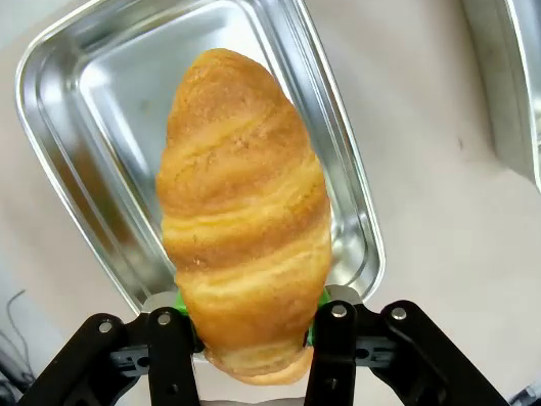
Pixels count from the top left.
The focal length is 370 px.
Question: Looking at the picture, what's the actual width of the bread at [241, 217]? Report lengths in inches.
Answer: About 2.0in.

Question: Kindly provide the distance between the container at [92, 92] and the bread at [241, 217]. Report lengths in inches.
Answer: About 5.2in.

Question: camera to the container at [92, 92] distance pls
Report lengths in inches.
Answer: About 7.6in.

